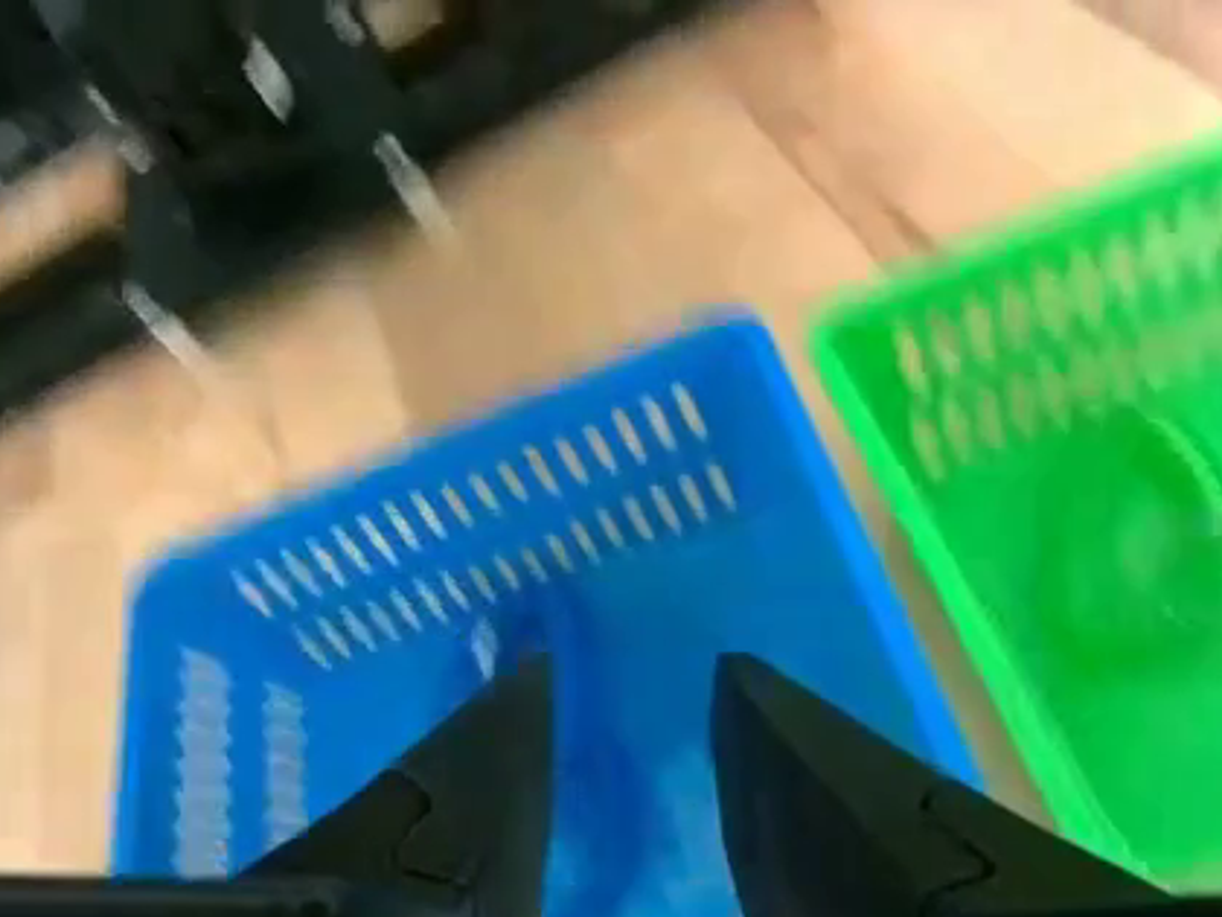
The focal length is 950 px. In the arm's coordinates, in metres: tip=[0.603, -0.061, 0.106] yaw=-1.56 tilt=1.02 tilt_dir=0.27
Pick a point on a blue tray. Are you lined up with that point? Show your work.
Blue tray: at (615, 528)
Where the gripper would land if it went straight down: (795, 899)
Error right in the image ≈ -0.027 m
Error up in the image ≈ 0.083 m
Image right, in the arm's axes = (cos(yaw), sin(yaw)) = (cos(-1.56), sin(-1.56)) = (0.011, -1.000)
Image up, in the arm's axes = (-sin(yaw), cos(yaw)) = (1.000, 0.011)
Move = error right × image right + error up × image up = -0.027 × (0.011, -1.000) + 0.083 × (1.000, 0.011) = (0.083, 0.028) m
Goal = tip + move = (0.603, -0.061) + (0.083, 0.028) = (0.686, -0.033) m
Distance to move = √(0.083² + 0.028²) = 0.088 m
Lined up (within 0.02 m)? 0.088 ≥ 0.02, so no
